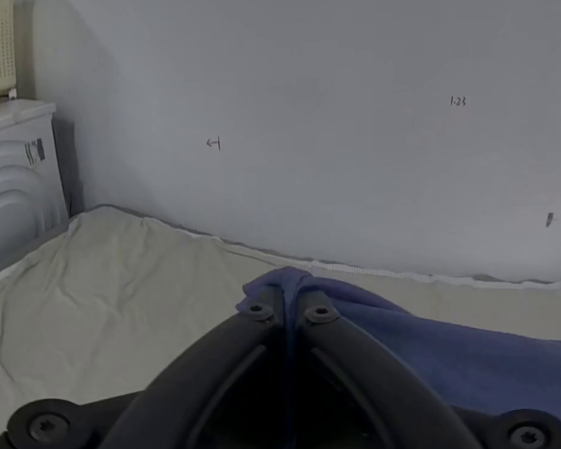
- Tell me how far into the scene pixel (239, 320) sits, measured from the camera.
- 96 mm
- how far is it pixel (492, 193) to pixel (206, 138)
- 807 mm
- Camera distance of pixel (227, 217)?
- 1065 mm
- camera to pixel (492, 193) longer than camera to pixel (129, 76)? True or false?
- False
- What distance is pixel (102, 190) from the camera at?
- 1211 mm
